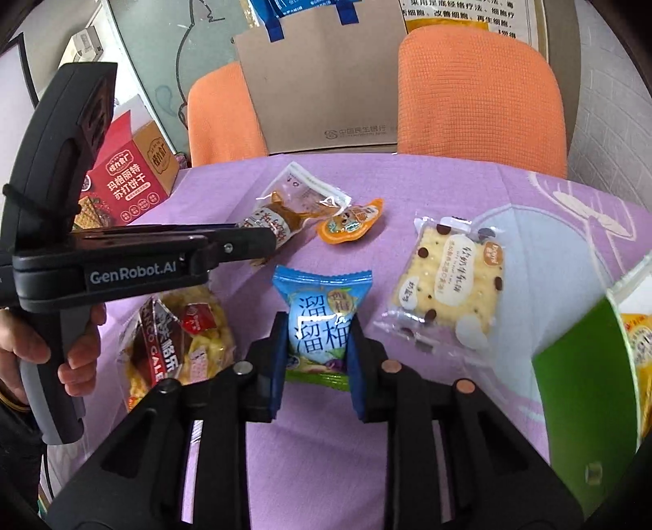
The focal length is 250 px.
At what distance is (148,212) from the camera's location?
1.012 ft

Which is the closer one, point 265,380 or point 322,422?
point 265,380

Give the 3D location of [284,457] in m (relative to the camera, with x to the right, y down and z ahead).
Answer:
(-0.015, 0.100, 0.095)

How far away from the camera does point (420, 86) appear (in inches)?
13.51

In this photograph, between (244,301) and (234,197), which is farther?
(234,197)

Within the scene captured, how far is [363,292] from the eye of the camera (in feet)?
0.362

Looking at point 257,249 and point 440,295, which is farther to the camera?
point 257,249

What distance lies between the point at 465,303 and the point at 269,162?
0.261 meters

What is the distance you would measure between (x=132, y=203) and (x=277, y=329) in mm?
340

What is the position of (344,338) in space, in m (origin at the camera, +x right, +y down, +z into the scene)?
(0.012, 0.034, 0.100)

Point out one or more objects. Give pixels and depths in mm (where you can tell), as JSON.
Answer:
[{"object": "green open-topped box", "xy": [587, 387]}, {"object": "blue plum-candy packet", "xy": [322, 318], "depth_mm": 101}]

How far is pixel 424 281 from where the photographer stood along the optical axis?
12.5 cm

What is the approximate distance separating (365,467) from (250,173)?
29.7 centimetres

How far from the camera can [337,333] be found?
0.100 metres

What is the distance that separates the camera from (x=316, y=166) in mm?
252

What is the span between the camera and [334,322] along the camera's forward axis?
3.98 inches

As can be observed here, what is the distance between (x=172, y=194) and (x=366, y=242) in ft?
0.973

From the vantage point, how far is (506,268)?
12.6 centimetres
